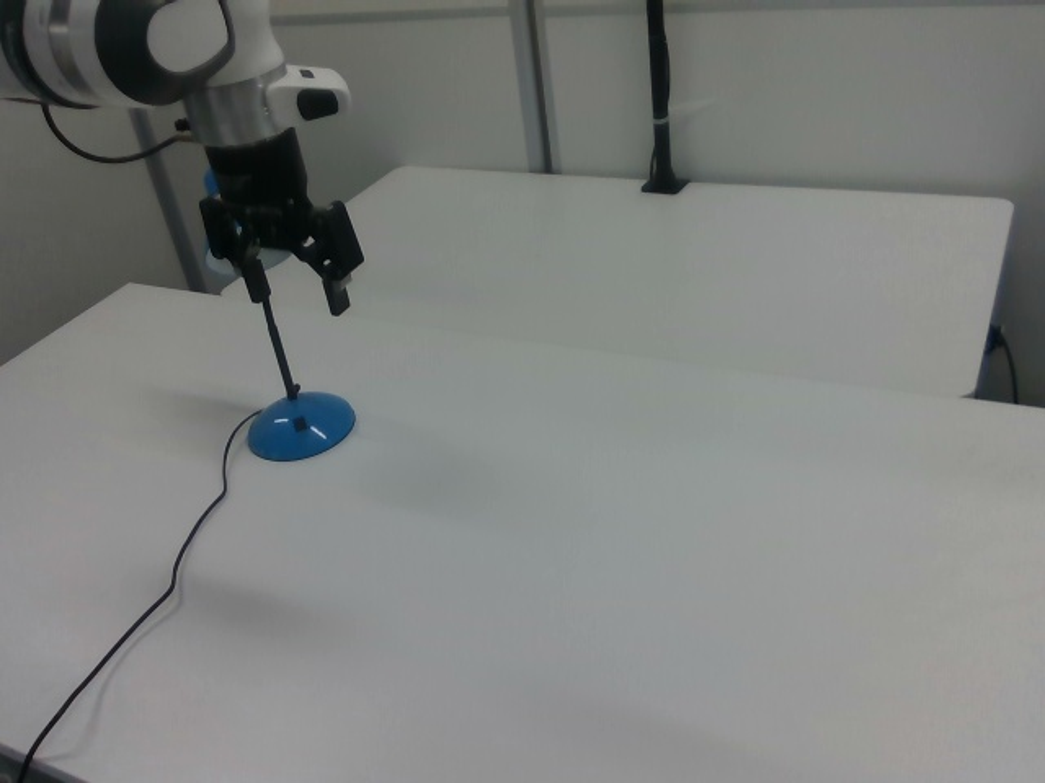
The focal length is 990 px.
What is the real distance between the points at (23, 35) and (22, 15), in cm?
1.3
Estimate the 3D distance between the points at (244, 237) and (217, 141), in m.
0.109
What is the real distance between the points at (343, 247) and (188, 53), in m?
0.218
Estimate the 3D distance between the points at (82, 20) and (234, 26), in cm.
11.6
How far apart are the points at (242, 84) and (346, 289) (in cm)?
19.9
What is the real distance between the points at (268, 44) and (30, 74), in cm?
17.3
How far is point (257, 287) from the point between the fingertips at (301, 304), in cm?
4.6
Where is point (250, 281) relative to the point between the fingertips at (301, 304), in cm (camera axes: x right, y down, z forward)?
-4.6, -2.1, -0.2
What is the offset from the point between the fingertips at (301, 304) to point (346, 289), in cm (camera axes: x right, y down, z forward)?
4.8, -1.0, -3.3
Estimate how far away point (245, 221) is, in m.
0.869
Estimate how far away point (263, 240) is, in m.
0.874
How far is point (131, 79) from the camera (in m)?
0.672
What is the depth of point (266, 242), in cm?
87.3
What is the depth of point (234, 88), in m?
0.761
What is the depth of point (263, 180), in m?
0.810
